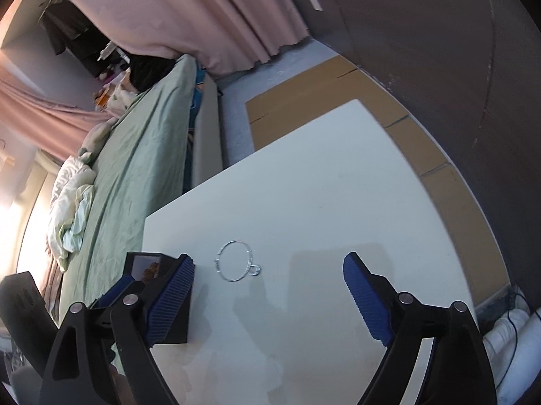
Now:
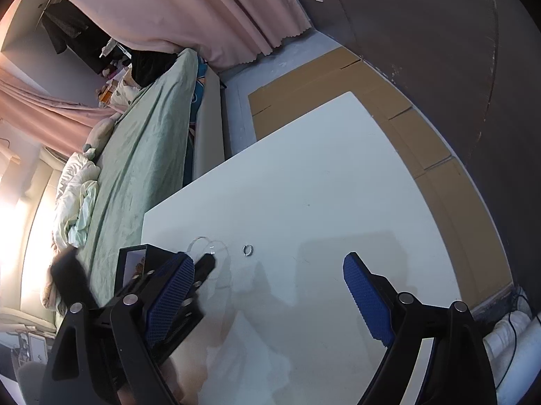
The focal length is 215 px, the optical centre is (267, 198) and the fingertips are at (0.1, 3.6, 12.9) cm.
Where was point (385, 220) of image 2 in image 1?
[393, 223]
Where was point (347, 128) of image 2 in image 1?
[356, 134]
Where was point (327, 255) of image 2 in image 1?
[334, 259]
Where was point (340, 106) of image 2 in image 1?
[346, 113]
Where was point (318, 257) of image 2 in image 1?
[325, 261]
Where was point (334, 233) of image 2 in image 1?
[342, 237]
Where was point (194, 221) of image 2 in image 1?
[197, 226]
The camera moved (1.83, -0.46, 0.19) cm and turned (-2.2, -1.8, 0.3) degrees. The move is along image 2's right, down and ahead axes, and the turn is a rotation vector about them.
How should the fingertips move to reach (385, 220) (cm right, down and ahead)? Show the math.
In image 1: (393, 223)
Lens distortion: too large to triangulate
Depth by eye ~ 16.8 cm
Right of the camera ~ 10.4 cm
Down from the camera ~ 1.9 cm
Offset = (right, down, depth) - fingertips = (10.4, 1.9, 16.8) - (0.1, 3.6, 12.9) = (10.3, -1.7, 3.9) cm
Would the fingertips close on that exact spot? no
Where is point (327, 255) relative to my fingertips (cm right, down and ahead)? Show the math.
In image 1: (334, 259)
Lens distortion: too large to triangulate
Depth by eye ~ 18.7 cm
Right of the camera ~ 5.5 cm
Down from the camera ~ 5.2 cm
Offset = (right, down, depth) - fingertips = (5.5, 5.2, 18.7) - (0.1, 3.6, 12.9) = (5.4, 1.6, 5.8) cm
Would the fingertips close on that exact spot? no
